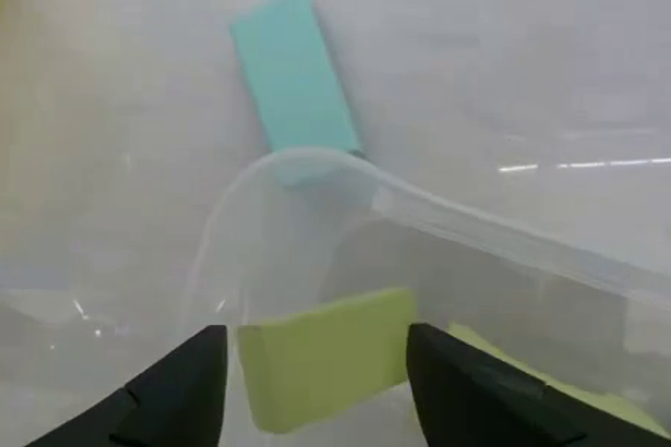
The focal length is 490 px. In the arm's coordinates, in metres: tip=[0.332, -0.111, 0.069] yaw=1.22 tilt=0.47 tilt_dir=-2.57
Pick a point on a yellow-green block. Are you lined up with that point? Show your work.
Yellow-green block: pixel (325, 358)
Going straight down, the gripper lands at: (331, 350)
Gap right in the image: about -0.001 m
Gap up in the image: about -0.003 m
Image right, in the arm's axes = (cos(yaw), sin(yaw)) = (cos(1.22), sin(1.22)) = (0.344, 0.939)
Image up, in the arm's axes = (-sin(yaw), cos(yaw)) = (-0.939, 0.344)
Move = gap right * image right + gap up * image up = -0.001 * (0.344, 0.939) + (-0.003) * (-0.939, 0.344) = (0.002, -0.002) m
New position = tip + move = (0.332, -0.111) + (0.002, -0.002) = (0.334, -0.113) m
Distance to move = sqrt(0.002^2 + (-0.002)^2) = 0.003 m
Lined up (within 0.02 m)? 0.003 < 0.02, so yes
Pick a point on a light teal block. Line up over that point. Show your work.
Light teal block: pixel (294, 74)
Going straight down, the gripper lands at: (331, 350)
Gap right in the image: about -0.033 m
Gap up in the image: about 0.082 m
Image right, in the arm's axes = (cos(yaw), sin(yaw)) = (cos(1.22), sin(1.22)) = (0.344, 0.939)
Image up, in the arm's axes = (-sin(yaw), cos(yaw)) = (-0.939, 0.344)
Move = gap right * image right + gap up * image up = -0.033 * (0.344, 0.939) + 0.082 * (-0.939, 0.344) = (-0.088, -0.003) m
New position = tip + move = (0.332, -0.111) + (-0.088, -0.003) = (0.244, -0.114) m
Distance to move = sqrt((-0.088)^2 + (-0.003)^2) = 0.088 m
Lined up before moving (within 0.02 m)? 0.088 >= 0.02, so no
